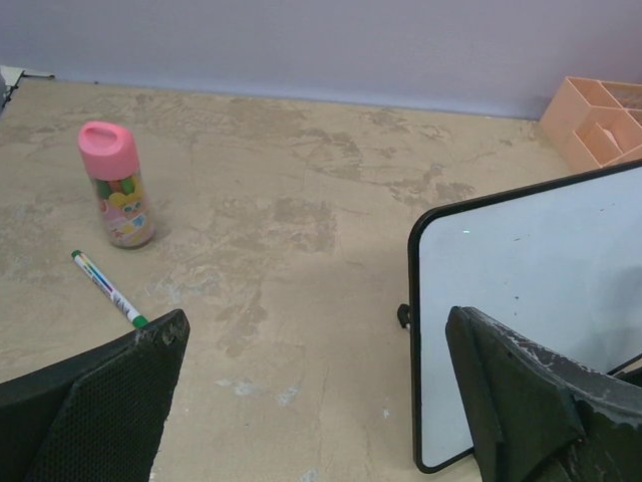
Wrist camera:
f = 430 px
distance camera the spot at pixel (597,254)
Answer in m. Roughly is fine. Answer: 0.34 metres
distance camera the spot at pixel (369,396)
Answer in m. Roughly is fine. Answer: 0.38 metres
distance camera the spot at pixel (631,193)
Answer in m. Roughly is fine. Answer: 0.33 metres
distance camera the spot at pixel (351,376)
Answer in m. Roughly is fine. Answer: 0.39 metres
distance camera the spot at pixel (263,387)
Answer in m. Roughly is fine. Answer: 0.37 metres
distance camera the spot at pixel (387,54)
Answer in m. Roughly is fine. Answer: 0.65 metres
